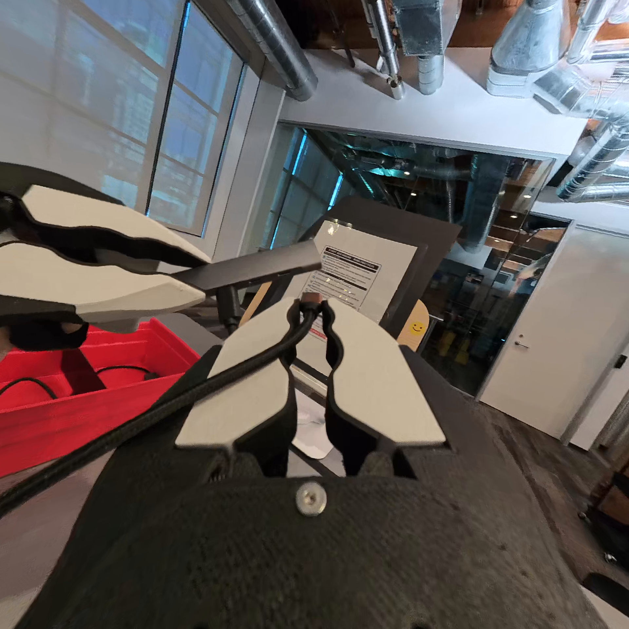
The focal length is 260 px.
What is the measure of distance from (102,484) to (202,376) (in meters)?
0.03

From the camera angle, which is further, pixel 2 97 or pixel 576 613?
pixel 2 97

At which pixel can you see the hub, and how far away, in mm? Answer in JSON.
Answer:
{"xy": [258, 268], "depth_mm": 159}

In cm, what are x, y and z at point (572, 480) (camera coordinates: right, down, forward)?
(228.5, 146.7, 233.4)

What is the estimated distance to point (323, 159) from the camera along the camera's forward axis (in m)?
4.91

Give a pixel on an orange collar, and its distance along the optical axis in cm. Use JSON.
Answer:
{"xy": [313, 298], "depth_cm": 13.0}

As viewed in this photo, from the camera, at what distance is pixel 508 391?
3380 millimetres

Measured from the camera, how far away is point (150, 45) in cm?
230.3

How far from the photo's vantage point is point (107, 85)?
2.19 m

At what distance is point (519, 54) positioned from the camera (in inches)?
71.92

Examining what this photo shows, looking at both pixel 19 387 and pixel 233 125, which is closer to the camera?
pixel 19 387

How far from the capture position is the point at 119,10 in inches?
81.65

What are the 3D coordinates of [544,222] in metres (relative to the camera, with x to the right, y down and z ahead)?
(2.765, -1.103, 3.166)

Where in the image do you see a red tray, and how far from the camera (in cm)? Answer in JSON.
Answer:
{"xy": [85, 378], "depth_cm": 39.6}

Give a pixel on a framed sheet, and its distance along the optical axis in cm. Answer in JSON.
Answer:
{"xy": [343, 272], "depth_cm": 52.0}

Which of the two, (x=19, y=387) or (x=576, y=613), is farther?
(x=19, y=387)

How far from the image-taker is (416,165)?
397.0cm

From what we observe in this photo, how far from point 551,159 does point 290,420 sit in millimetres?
3118

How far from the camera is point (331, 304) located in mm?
118

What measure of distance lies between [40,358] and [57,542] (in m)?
0.30

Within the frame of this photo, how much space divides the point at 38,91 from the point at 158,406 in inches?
123.16
